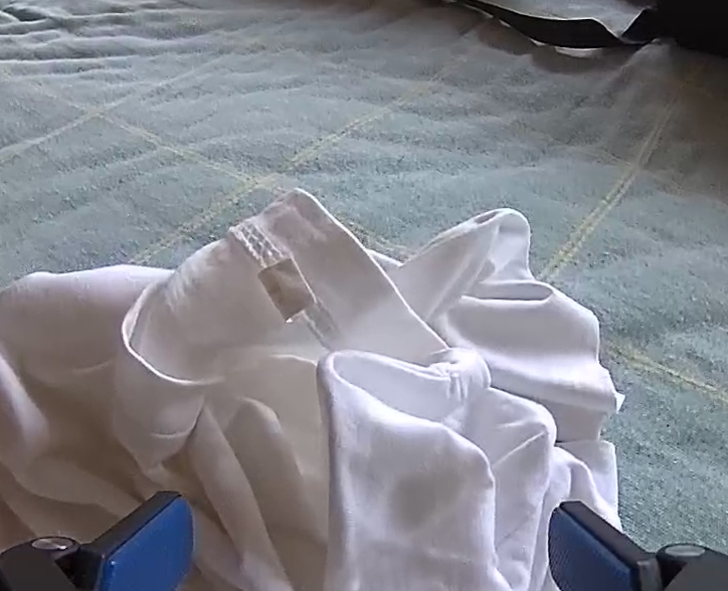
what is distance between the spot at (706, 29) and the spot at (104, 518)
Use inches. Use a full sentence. The distance of the spot at (706, 29) from the spot at (104, 518) is about 22.5in.
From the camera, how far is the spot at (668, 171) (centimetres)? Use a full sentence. Seen from the camera, the spot at (668, 171) lies at a depth of 41.9cm.
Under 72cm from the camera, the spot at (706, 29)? yes
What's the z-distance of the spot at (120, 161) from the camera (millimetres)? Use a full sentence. Seen from the camera, the spot at (120, 161) lies at a depth of 429mm.
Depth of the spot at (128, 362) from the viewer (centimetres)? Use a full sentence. From where the picture was taken, the spot at (128, 362) is about 17.6cm away.
